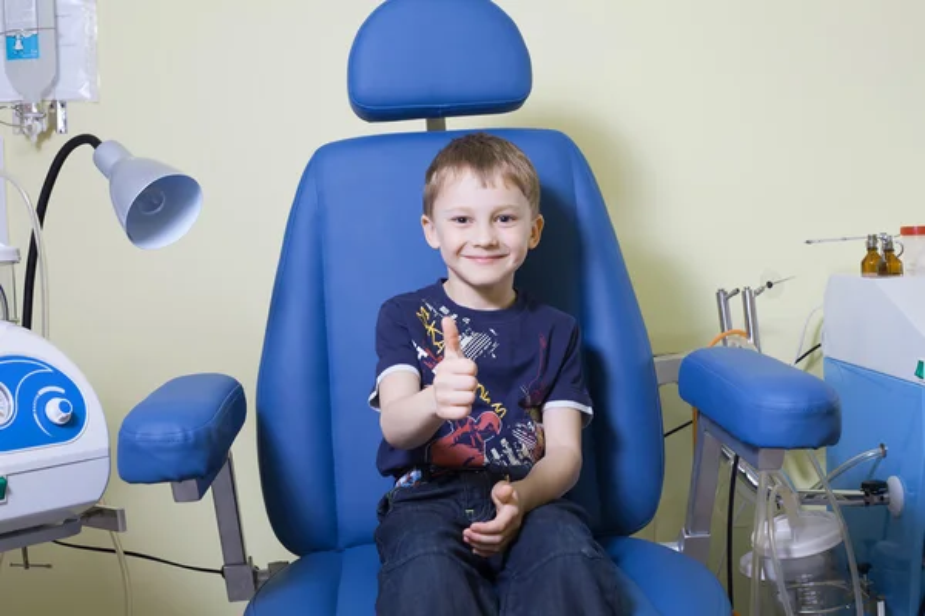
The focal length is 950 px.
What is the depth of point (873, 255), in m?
1.659
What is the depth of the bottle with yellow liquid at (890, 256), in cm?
163.9
